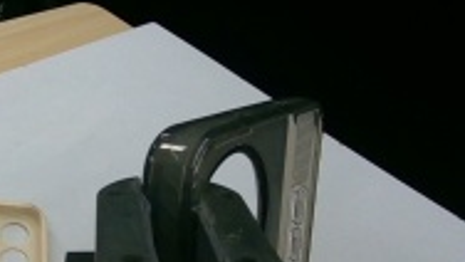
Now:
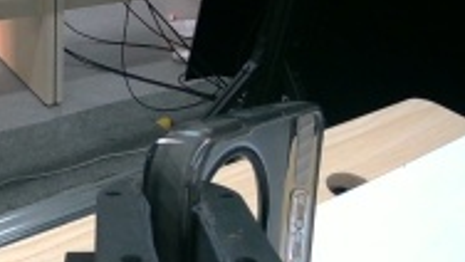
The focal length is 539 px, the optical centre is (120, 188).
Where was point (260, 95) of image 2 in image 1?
[16, 8]
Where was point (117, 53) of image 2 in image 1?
out of view
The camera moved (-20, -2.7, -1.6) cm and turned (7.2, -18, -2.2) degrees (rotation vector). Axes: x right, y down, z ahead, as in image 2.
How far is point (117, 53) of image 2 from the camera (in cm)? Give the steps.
In image 1: out of view, so can't triangulate
Estimated depth ≈ 214.4 cm
